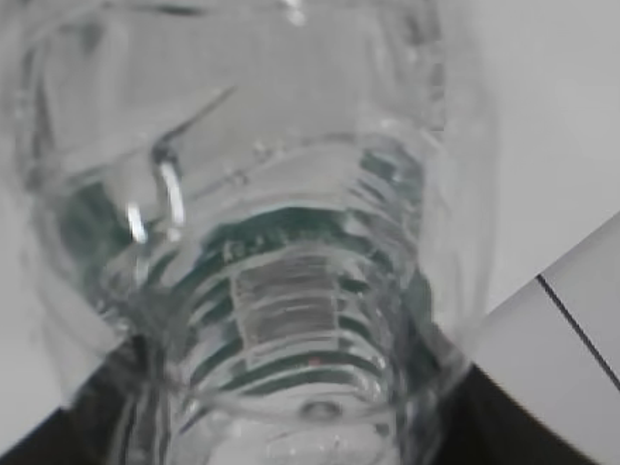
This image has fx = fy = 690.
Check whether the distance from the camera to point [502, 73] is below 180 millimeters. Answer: no
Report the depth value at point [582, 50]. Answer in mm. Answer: 324 millimeters
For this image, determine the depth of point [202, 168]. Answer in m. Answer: 0.269 meters
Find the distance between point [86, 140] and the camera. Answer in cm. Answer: 26.0 centimeters
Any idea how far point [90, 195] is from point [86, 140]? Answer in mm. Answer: 21 millimeters
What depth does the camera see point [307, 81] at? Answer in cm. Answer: 27.9 centimeters
